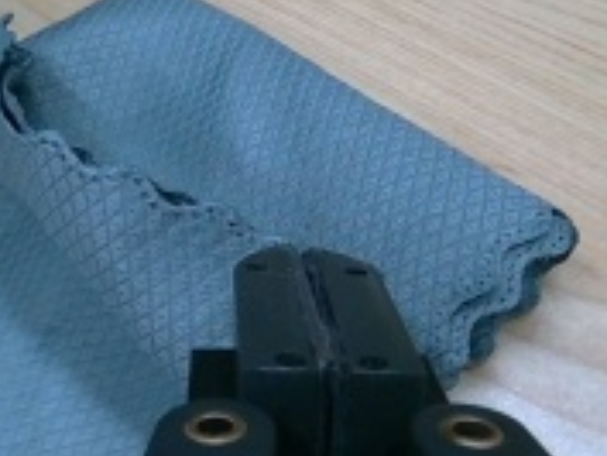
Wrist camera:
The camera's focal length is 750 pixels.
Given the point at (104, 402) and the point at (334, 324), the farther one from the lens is the point at (104, 402).
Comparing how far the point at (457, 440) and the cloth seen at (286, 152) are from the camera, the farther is the cloth seen at (286, 152).
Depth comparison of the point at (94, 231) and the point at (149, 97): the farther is the point at (149, 97).
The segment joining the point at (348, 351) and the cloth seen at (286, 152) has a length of 7.1 cm.
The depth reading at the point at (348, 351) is 7.7 cm.
